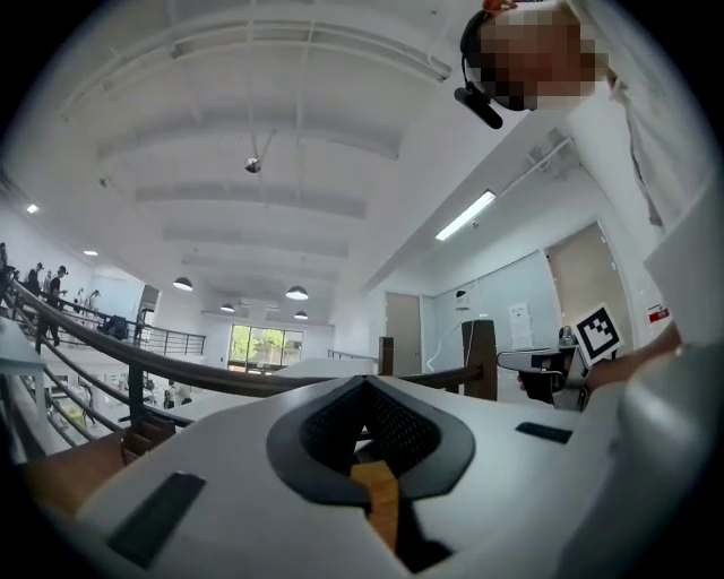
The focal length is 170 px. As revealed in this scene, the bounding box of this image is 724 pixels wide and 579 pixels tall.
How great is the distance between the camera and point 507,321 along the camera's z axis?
2.244m

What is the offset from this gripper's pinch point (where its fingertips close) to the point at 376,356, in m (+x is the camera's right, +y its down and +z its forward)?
(0.274, 1.148, 2.989)

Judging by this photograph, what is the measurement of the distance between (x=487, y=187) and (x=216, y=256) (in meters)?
5.937

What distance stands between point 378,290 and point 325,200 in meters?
2.055

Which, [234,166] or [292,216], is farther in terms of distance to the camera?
[292,216]

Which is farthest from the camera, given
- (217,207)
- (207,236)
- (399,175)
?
(207,236)

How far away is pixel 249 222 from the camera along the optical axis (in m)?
3.282

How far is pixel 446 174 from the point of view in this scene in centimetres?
109.2

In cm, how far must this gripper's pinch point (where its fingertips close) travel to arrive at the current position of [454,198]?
140.3

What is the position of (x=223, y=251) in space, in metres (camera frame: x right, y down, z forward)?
(-3.786, -1.144, 3.909)

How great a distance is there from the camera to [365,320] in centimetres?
339.0

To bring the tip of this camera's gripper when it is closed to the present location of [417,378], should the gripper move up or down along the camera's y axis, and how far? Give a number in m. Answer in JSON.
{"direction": "down", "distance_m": 0.312}

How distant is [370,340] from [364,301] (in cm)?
80.1

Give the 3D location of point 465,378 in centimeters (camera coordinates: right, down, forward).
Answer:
(54.6, 44.7, 76.2)

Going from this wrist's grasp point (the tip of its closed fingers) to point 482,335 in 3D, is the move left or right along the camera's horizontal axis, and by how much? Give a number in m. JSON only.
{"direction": "right", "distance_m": 0.700}

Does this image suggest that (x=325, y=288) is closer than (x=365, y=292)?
No

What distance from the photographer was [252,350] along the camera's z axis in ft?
17.165

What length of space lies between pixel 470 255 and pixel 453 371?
3.008 m

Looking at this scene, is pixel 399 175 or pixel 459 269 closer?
pixel 399 175

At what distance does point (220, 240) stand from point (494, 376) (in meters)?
5.400

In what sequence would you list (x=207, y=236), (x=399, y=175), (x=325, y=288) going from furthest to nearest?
(x=325, y=288), (x=207, y=236), (x=399, y=175)

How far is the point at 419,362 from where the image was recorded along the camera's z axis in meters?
3.325

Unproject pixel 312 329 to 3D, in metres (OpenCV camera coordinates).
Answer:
(-1.745, 1.326, 5.987)

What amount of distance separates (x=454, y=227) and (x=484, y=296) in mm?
1361

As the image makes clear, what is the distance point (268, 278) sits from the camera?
5.276 meters

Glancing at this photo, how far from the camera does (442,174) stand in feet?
3.698

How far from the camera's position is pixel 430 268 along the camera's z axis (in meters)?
4.090
